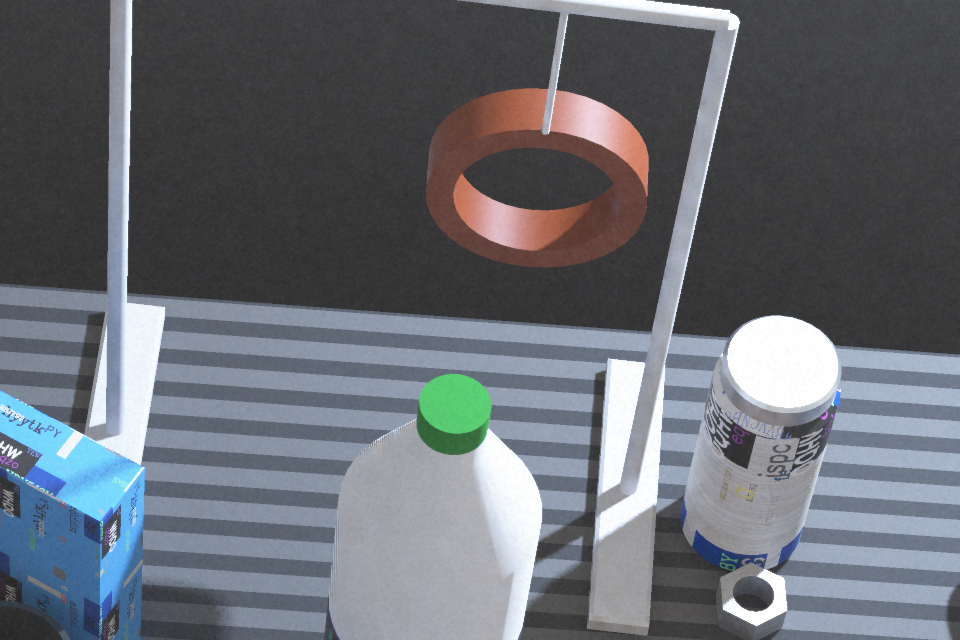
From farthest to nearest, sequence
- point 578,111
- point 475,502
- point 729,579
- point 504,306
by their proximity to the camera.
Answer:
point 504,306 → point 729,579 → point 578,111 → point 475,502

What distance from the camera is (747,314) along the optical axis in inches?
92.04

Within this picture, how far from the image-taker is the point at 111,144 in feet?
5.559

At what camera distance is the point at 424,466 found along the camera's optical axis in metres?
1.558

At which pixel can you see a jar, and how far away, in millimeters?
[761,443], 1782 millimeters

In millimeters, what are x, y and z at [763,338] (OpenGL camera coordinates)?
(135, -9, -1786)

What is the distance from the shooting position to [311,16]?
2.121 meters

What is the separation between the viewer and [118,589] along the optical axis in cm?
173.5

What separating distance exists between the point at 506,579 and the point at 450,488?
0.187 feet

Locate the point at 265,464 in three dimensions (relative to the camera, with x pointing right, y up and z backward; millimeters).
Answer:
(-109, -73, -1893)

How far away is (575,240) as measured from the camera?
1.736 metres

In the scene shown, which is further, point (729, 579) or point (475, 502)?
point (729, 579)

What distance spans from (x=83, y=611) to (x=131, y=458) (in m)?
0.155

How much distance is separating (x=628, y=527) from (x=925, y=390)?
190 millimetres

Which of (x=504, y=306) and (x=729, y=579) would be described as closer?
(x=729, y=579)

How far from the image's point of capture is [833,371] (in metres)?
1.778

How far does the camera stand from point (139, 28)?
6.999 feet

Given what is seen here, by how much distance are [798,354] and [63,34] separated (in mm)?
559
